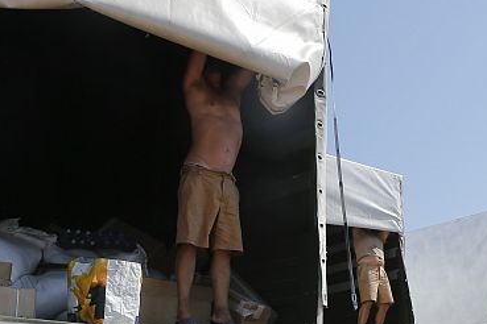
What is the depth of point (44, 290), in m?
4.340
